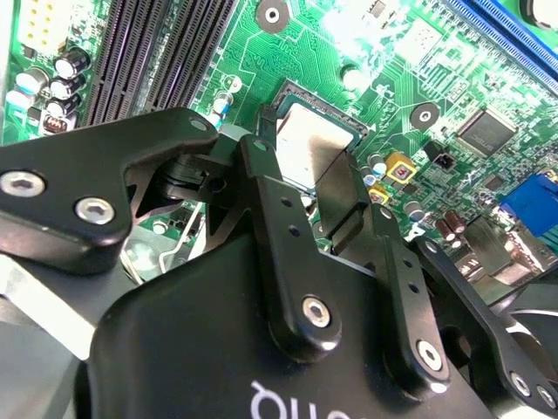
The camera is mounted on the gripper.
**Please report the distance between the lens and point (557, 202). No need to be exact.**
approximately 15cm

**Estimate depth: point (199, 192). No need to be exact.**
approximately 11cm

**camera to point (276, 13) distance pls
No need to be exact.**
approximately 12cm

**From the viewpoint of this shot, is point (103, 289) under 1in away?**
no

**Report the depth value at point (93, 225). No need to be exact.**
approximately 6cm

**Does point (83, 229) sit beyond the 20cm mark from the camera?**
no

